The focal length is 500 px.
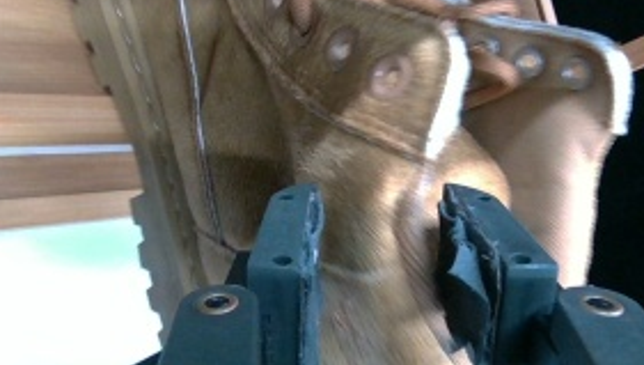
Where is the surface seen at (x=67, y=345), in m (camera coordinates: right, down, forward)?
(-0.170, 0.109, 0.334)

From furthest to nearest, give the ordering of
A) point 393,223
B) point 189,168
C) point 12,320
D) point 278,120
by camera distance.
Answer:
point 12,320
point 189,168
point 278,120
point 393,223

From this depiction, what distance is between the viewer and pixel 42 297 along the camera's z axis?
0.332 metres

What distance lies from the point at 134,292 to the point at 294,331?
0.321 m

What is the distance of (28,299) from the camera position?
0.327 metres

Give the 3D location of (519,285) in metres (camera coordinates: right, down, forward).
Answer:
(0.030, 0.016, 0.074)

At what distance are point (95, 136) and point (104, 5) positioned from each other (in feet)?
0.156

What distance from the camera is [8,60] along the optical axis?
180 mm

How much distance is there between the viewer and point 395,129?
0.368 feet

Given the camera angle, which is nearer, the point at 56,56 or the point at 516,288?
the point at 516,288

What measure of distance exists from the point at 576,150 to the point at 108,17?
6.48 inches

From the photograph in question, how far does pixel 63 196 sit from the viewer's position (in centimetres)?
34.8

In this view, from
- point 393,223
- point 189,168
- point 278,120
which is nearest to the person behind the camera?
point 393,223

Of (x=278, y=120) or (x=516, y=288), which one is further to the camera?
(x=278, y=120)

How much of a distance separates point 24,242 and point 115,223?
0.194 feet

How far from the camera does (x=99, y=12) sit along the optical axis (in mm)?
189

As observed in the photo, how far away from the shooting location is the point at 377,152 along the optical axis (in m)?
0.115

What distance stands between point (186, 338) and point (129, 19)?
0.151 m

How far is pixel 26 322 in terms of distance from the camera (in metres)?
0.324

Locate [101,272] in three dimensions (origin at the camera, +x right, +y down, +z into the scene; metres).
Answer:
(-0.157, 0.064, 0.357)

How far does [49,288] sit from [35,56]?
20.5 centimetres

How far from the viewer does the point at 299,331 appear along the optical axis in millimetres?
79
